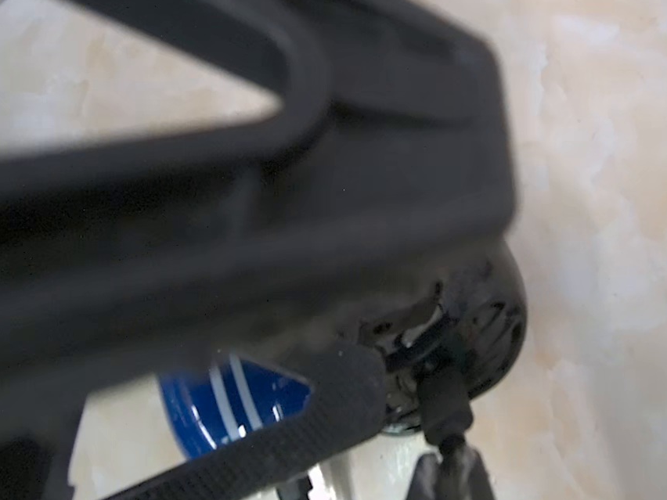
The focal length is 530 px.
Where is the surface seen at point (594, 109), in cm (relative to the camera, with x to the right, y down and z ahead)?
(9.0, -4.5, 16.3)

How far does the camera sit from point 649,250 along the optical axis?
0.485 feet

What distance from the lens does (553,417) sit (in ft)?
0.497

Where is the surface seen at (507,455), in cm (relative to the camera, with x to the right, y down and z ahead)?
(5.3, 5.7, 15.5)

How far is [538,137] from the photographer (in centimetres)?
17.0

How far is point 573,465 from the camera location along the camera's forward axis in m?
0.147

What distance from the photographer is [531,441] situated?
15.3cm

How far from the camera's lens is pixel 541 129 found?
0.556 ft

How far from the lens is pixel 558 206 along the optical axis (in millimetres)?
162

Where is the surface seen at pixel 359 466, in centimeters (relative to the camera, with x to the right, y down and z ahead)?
(1.0, 6.2, 17.4)

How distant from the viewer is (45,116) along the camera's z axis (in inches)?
10.56

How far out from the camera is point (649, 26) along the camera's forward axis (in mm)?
160
